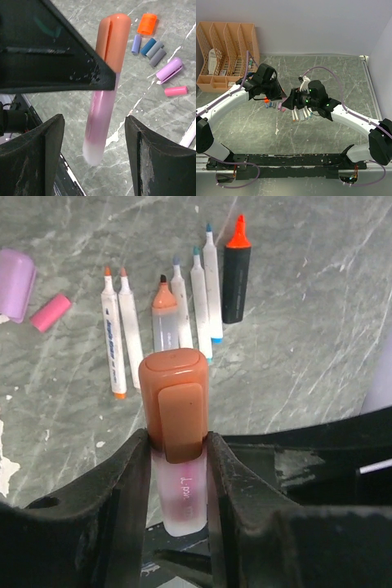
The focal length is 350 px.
the pink pen near (183, 494) camera range: 6.2 inches
the spot at (239, 339) camera range: 15.3 inches
the spot at (365, 386) camera range: 24.8 inches
the spot at (169, 337) camera range: 12.4 inches
the spot at (66, 365) camera range: 11.1 inches
